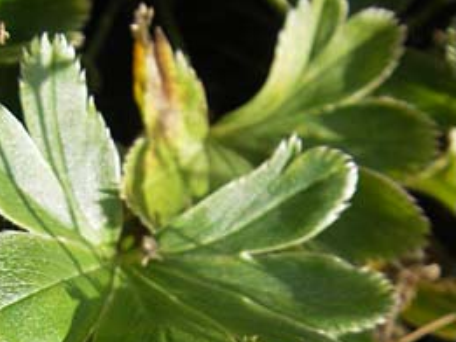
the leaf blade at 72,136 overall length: 0.020 m.
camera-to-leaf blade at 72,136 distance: 0.150 m.
